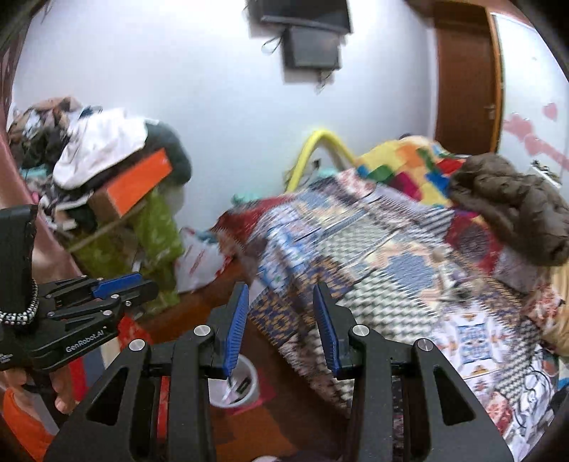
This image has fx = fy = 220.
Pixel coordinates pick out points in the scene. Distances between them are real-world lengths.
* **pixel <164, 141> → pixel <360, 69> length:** 151 cm
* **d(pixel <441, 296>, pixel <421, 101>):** 262 cm
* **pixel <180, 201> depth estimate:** 116 cm
